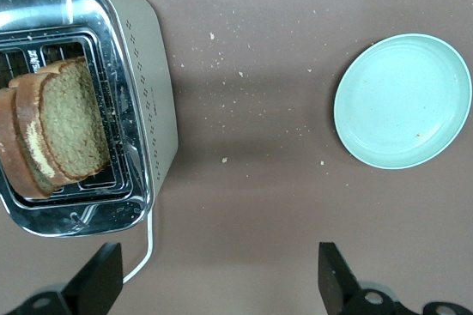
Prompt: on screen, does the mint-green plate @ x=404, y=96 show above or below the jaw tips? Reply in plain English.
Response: The mint-green plate @ x=404, y=96 appears above the jaw tips in the frame.

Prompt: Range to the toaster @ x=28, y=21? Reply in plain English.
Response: Close to 27.3 cm.

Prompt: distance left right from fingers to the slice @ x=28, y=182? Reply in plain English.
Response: 16.6 cm to the left to line up with the slice @ x=28, y=182.

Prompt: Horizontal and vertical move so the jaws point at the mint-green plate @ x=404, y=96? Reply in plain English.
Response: 24.9 cm to the right and 7.4 cm up to line up with the mint-green plate @ x=404, y=96.

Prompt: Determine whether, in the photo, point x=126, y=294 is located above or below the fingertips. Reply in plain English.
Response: In the photo, point x=126, y=294 is below the fingertips.

